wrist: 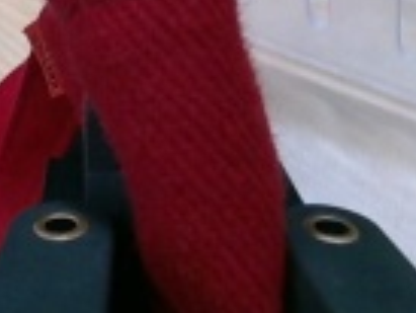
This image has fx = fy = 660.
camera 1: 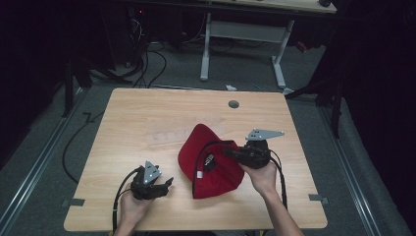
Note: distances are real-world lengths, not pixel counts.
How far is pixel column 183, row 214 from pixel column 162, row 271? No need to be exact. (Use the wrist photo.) 1 cm
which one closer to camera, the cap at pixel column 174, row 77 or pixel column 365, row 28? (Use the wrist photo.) The cap at pixel column 174, row 77
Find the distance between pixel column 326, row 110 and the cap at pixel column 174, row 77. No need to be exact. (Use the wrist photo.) 24 cm
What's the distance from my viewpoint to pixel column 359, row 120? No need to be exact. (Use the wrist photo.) 29 cm
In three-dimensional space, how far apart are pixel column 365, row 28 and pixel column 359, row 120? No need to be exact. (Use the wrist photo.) 4 cm
